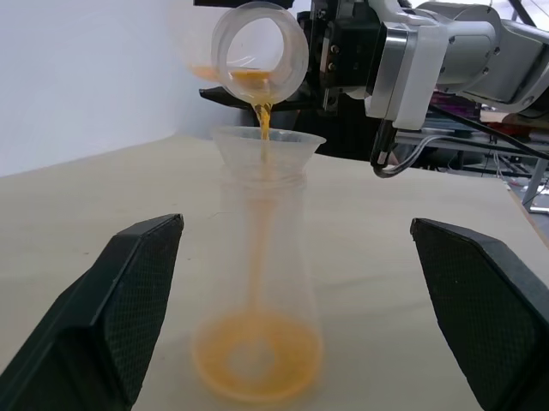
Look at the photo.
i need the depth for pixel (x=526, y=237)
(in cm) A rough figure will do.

47

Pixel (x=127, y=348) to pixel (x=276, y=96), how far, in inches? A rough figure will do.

6

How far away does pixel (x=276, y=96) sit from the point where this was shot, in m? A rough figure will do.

0.20

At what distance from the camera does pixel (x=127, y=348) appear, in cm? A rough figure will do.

7

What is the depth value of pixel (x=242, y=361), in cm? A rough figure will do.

23

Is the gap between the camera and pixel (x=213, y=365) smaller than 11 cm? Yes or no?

No

